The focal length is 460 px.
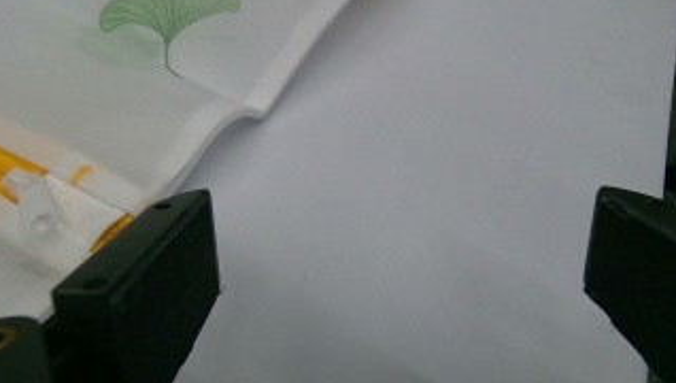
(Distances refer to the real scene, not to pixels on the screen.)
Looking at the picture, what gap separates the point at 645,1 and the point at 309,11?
27.3 cm

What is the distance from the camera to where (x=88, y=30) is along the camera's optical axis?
0.621 feet

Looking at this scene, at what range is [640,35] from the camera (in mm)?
285

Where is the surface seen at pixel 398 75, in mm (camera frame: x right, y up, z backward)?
(29, 54, -214)

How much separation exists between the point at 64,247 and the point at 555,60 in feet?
0.798

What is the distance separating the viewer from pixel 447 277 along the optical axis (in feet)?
0.504

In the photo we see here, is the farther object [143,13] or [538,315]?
[143,13]

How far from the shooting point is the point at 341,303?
5.57 inches

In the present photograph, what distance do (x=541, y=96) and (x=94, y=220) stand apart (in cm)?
20.0

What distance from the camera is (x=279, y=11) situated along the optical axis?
196mm

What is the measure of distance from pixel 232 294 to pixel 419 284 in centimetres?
5.9

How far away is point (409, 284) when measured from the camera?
0.150 meters

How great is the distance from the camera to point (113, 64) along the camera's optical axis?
0.179 m

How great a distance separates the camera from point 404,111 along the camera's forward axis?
200mm

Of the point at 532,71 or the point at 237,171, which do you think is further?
the point at 532,71

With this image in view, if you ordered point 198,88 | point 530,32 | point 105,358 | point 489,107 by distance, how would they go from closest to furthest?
point 105,358 → point 198,88 → point 489,107 → point 530,32

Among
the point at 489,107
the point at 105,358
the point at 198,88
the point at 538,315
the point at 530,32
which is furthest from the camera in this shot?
the point at 530,32

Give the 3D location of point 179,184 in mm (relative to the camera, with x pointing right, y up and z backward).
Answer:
(-48, 2, -144)

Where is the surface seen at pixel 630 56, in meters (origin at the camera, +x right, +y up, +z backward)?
(0.175, 0.081, -0.264)

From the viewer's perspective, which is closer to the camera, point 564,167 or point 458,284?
point 458,284

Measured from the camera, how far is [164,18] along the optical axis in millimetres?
193

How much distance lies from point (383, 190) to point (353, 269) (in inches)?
1.39

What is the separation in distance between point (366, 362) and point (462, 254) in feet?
0.172
